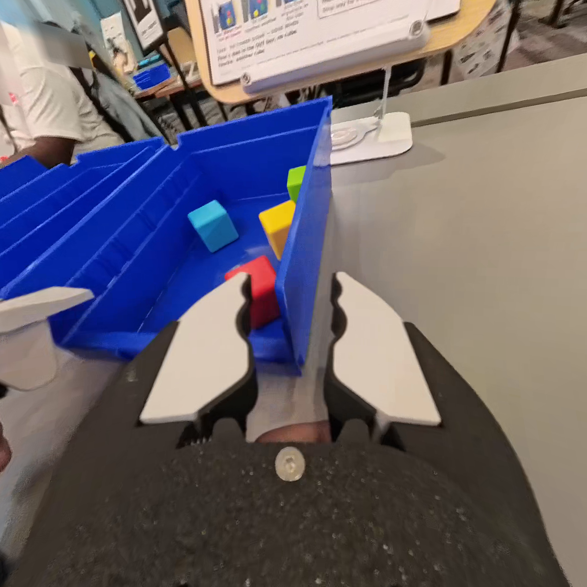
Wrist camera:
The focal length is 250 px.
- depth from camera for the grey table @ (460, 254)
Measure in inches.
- 8.7 in.
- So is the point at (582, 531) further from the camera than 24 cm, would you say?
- Nope.
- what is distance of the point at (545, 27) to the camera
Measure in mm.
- 2648 mm.
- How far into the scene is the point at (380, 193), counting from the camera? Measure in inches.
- 12.2 in.
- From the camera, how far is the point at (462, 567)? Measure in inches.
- 1.5 in.
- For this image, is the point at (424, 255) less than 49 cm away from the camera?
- Yep.
